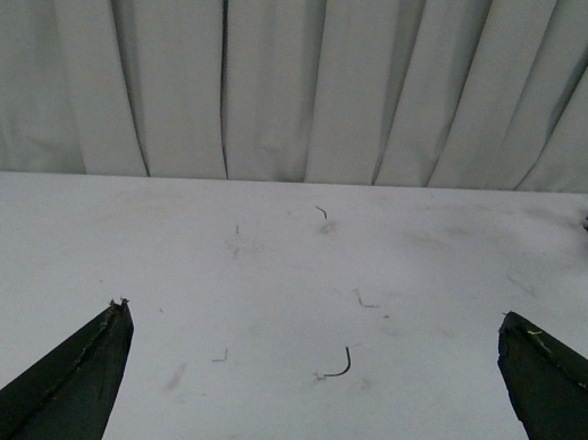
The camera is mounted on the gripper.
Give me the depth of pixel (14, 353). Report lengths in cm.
39.6cm.
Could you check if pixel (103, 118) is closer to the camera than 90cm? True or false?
True.
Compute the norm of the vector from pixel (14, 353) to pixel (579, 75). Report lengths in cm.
74.2cm.
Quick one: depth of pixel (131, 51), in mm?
567mm.
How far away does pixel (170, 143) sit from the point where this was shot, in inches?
25.6in.
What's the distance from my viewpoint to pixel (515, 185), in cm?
72.6cm.
